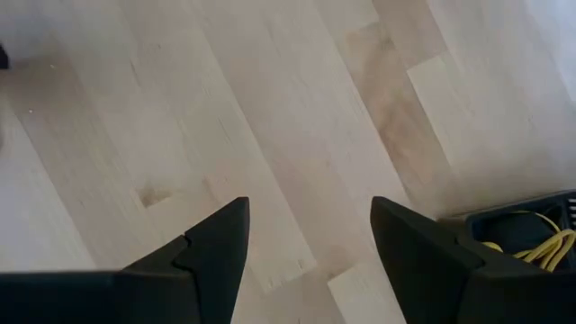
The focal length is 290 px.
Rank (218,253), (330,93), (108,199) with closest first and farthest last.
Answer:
(218,253) < (108,199) < (330,93)

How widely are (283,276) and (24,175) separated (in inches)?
7.73

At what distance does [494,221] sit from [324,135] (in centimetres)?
14.9

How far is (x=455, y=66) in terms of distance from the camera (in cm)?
25.7

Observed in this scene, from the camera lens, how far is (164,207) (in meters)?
0.214

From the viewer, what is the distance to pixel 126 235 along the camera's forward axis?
0.209 m

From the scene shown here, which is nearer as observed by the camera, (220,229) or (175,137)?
(220,229)

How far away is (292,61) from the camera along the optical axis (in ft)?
0.766

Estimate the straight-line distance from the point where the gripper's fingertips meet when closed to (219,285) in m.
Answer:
0.048

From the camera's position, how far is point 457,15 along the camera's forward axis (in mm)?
259

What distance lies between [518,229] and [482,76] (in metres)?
0.134

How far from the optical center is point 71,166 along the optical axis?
205 mm

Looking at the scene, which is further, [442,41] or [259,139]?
[442,41]

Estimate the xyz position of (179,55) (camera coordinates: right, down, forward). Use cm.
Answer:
(-8.1, -8.0, 22.0)

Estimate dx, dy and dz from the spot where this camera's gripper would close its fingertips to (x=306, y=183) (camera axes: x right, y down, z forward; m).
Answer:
(0.005, -0.001, 0.122)

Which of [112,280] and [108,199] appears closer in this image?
[112,280]

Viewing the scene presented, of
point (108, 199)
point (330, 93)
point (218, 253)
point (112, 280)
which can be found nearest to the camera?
point (112, 280)

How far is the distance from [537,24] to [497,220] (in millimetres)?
192

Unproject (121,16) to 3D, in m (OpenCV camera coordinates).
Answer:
(-0.122, -0.107, 0.215)

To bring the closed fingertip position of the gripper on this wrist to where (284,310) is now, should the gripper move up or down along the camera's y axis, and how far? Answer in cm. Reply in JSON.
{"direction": "down", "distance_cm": 9.7}

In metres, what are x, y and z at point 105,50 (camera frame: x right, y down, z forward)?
(-0.132, -0.080, 0.212)

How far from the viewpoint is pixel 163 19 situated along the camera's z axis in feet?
0.719

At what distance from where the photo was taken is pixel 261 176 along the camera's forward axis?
0.740 feet

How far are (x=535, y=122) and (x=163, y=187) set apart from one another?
1.079 feet

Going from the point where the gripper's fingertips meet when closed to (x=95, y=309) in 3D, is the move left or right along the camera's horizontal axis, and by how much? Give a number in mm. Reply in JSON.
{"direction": "left", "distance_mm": 34}

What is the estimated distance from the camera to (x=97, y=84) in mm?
210
